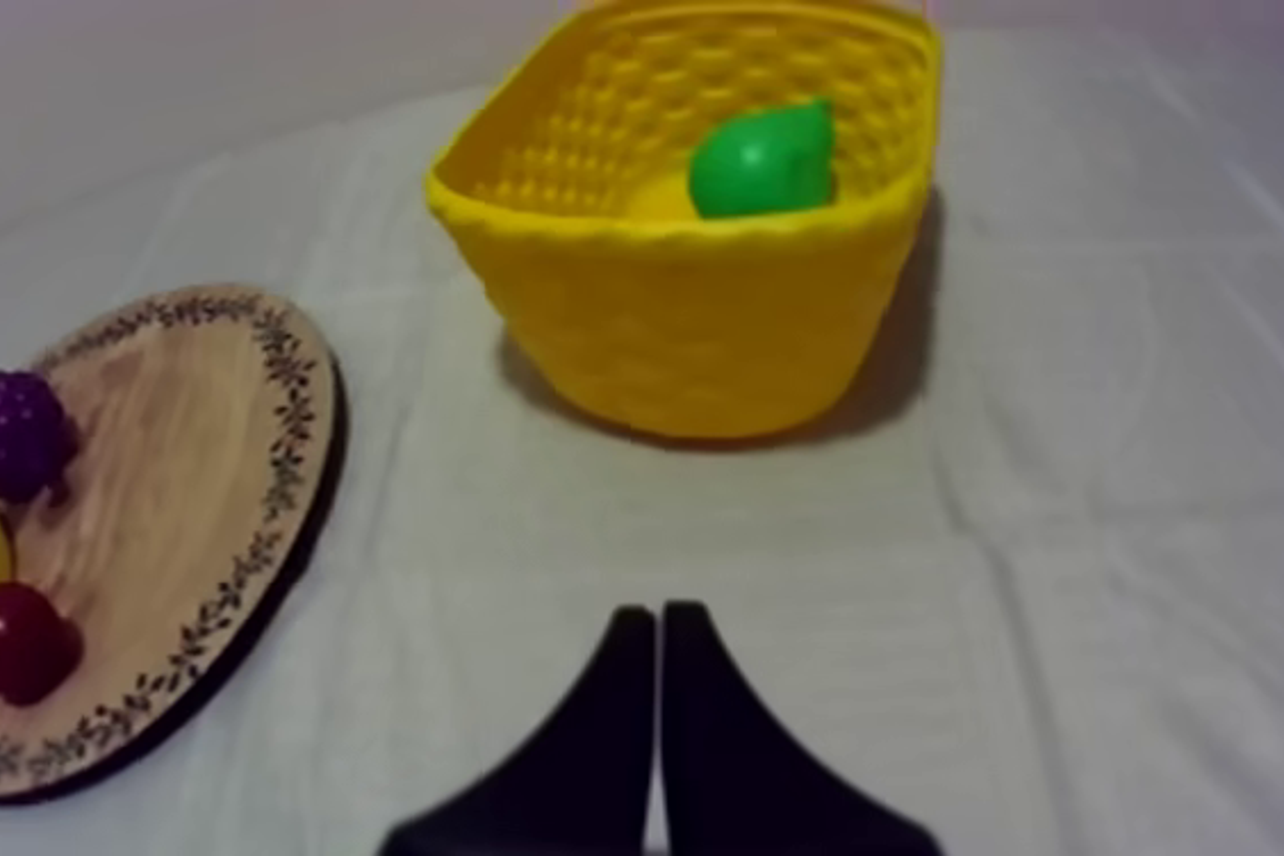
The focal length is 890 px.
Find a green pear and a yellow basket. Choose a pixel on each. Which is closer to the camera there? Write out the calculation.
Green pear: at (763, 162), depth: about 38.2 cm
Yellow basket: at (677, 319), depth: about 28.7 cm
Depths: 28.7 < 38.2
Answer: yellow basket
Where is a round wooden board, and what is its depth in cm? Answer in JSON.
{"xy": [176, 456], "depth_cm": 36.7}
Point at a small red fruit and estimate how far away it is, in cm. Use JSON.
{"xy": [19, 640], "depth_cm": 26.7}
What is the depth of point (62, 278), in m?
0.51
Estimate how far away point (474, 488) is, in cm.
34.1
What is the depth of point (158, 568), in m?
0.32
